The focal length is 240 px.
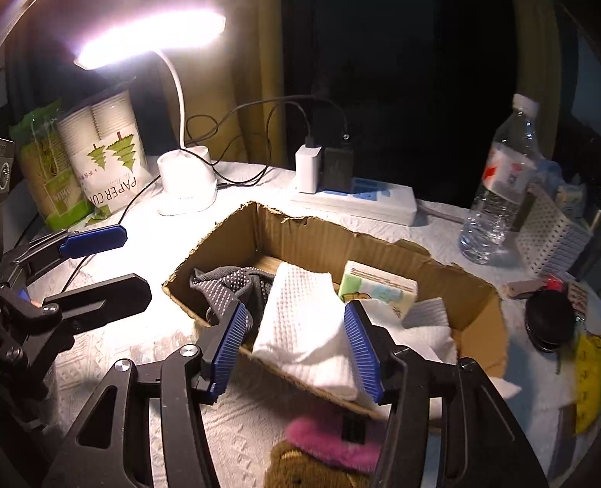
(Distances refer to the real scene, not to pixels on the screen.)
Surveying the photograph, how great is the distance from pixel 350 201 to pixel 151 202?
33.3cm

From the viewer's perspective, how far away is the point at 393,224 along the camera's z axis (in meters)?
0.311

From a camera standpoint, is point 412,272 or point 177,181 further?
point 177,181

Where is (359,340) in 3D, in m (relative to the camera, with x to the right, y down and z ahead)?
(0.026, 0.042, 0.095)

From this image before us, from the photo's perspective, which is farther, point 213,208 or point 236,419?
point 213,208

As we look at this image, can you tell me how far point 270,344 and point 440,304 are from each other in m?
0.156

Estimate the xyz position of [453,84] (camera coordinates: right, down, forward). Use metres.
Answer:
(0.427, -0.438, 0.440)

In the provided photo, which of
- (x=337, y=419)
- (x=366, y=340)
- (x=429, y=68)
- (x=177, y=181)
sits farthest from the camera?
(x=429, y=68)

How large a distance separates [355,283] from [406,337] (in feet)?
0.209

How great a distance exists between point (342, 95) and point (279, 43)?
0.886ft

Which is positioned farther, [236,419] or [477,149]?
[477,149]

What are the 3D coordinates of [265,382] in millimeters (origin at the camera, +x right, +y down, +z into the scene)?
(-28, 115, 171)

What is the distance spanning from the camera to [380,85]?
0.519 m

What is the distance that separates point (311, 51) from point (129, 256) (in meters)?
0.649

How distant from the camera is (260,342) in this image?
0.433ft

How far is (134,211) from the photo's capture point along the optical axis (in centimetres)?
33.7

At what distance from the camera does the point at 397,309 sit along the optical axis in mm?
181

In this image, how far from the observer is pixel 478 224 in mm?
236

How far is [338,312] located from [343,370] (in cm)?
5.3

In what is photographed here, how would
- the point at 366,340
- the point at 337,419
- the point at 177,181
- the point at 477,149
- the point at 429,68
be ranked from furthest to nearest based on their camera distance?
1. the point at 477,149
2. the point at 429,68
3. the point at 177,181
4. the point at 337,419
5. the point at 366,340

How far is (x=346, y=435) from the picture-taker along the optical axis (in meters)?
0.116

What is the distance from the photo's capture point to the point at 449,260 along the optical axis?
0.868ft

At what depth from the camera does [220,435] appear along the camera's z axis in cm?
13.3
